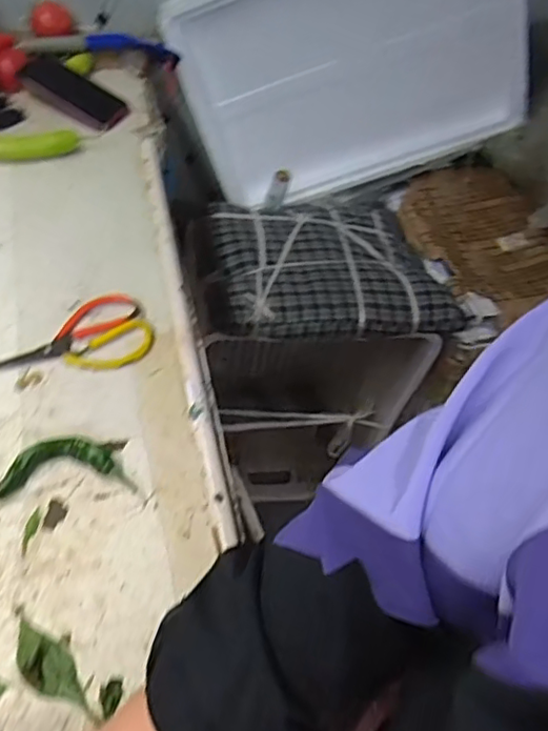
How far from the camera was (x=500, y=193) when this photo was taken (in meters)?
1.280

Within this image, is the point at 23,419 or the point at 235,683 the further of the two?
the point at 23,419

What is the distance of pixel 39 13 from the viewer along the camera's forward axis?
1.016 meters

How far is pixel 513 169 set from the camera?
126.3 cm

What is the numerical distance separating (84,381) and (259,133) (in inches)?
32.68

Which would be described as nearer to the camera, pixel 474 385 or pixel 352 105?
pixel 474 385

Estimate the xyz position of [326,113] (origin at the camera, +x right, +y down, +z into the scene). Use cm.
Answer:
(11.1, -53.3, 129.0)

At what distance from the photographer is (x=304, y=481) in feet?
4.806

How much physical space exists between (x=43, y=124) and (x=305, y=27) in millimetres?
577

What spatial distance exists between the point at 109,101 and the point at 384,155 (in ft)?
2.048

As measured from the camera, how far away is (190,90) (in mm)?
1193

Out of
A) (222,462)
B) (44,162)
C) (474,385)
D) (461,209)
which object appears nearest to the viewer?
(474,385)

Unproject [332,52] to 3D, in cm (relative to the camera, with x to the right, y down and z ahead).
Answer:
(12.0, -63.7, 123.1)

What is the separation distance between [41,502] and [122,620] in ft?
0.408

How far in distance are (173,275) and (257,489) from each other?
837 mm

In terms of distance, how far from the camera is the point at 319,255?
3.561ft

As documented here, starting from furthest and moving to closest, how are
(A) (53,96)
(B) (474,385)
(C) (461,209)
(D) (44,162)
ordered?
(C) (461,209) → (A) (53,96) → (D) (44,162) → (B) (474,385)

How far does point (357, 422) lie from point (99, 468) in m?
0.793

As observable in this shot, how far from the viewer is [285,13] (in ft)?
3.806

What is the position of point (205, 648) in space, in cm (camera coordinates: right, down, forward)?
(-3.8, 15.2, 35.8)

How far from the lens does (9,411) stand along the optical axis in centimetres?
61.1

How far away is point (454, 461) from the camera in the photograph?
0.887ft

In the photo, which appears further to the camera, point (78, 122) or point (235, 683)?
point (78, 122)
